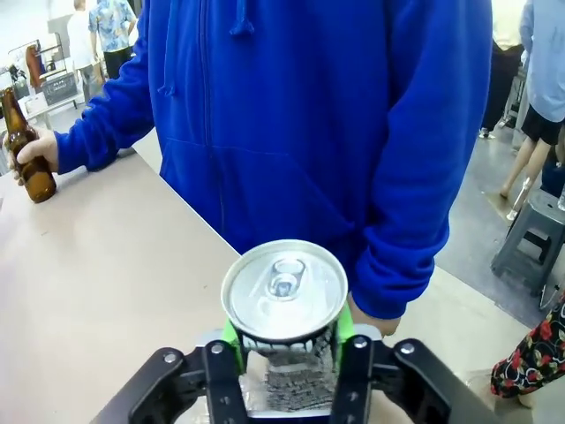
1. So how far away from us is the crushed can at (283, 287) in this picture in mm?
122 mm
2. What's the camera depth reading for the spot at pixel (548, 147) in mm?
1276 mm
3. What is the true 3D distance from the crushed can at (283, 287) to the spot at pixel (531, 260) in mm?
1592 mm
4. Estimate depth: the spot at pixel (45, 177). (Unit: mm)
406 mm
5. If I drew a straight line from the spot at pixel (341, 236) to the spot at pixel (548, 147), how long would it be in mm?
1731 mm
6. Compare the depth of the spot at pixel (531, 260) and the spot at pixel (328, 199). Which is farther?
the spot at pixel (531, 260)
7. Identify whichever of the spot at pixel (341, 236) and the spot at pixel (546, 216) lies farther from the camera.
the spot at pixel (546, 216)
